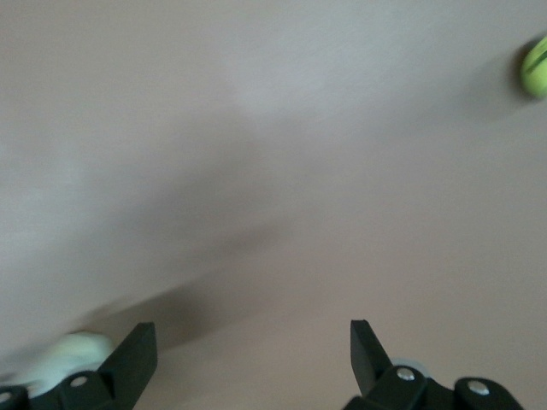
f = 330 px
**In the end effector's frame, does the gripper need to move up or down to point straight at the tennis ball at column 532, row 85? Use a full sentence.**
In gripper coordinates, pointing straight at the tennis ball at column 532, row 85 requires the gripper to move up.

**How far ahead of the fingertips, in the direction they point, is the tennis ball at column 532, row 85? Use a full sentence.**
The forward distance from the fingertips along the tool axis to the tennis ball at column 532, row 85 is 201 mm.

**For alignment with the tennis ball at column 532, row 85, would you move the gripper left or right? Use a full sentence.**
To center on the tennis ball at column 532, row 85, the arm must translate right.

